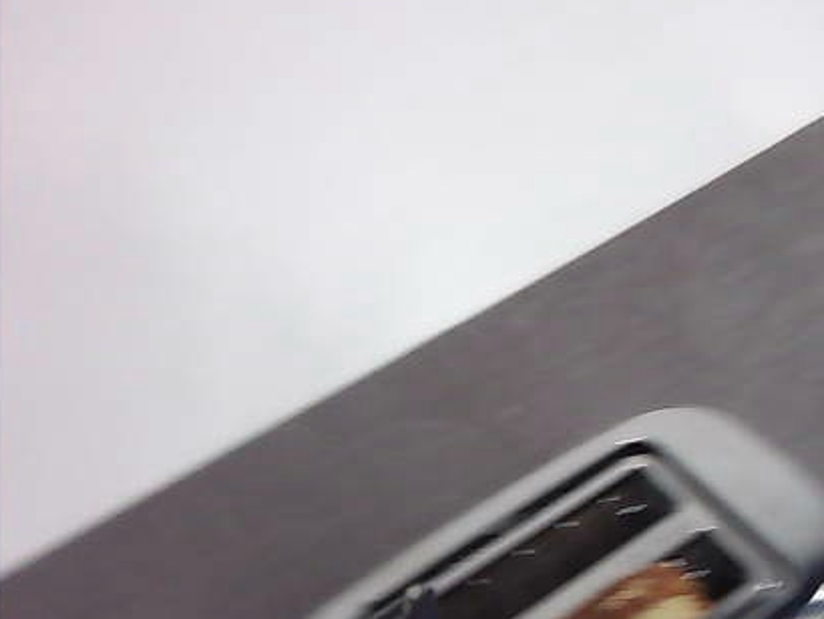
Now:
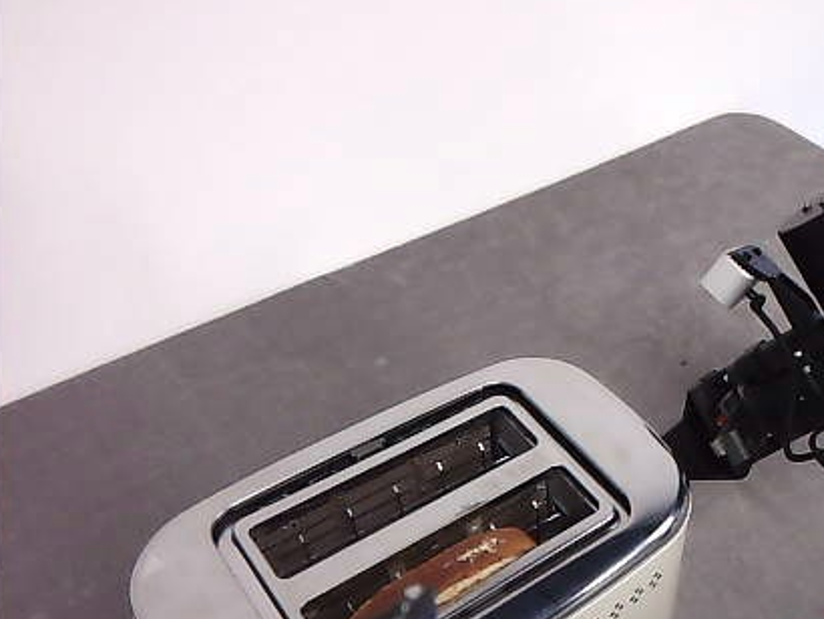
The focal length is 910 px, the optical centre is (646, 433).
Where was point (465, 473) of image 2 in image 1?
[606, 545]
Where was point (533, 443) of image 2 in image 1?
[677, 506]
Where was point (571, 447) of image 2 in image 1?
[721, 506]
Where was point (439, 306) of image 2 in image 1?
[567, 346]
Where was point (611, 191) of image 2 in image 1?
[734, 204]
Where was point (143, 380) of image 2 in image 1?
[292, 449]
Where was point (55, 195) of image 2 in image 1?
[192, 282]
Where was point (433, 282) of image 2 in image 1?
[559, 321]
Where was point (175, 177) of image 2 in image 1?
[303, 250]
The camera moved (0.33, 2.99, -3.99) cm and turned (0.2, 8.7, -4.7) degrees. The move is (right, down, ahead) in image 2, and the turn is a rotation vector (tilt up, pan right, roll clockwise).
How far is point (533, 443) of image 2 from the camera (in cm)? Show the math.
In image 1: (677, 506)
Lens distortion: small
Without the rotation = (677, 506) rotated by (-0.2, -8.7, 4.7) degrees = (532, 506)
Shift in y = 506 - 443 = 63 px
Pixels from centre = 506 - 433 = 73 px
Depth = (focal length * move down - pixels from centre * move ahead) / shift = (910 * 2.99 - 73 * (-3.99)) / 63 = (2720.9 - (-291.27)) / 63 = 3012.17 / 63 = 47.8 cm
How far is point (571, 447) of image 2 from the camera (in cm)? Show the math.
In image 1: (721, 506)
Lens distortion: small
Without the rotation = (721, 506) rotated by (-0.2, -8.7, 4.7) degrees = (576, 509)
Shift in y = 509 - 447 = 62 px
Pixels from centre = 509 - 433 = 76 px
Depth = (focal length * move down - pixels from centre * move ahead) / shift = (910 * 2.99 - 76 * (-3.99)) / 62 = (2720.9 - (-303.24)) / 62 = 3024.14 / 62 = 48.8 cm
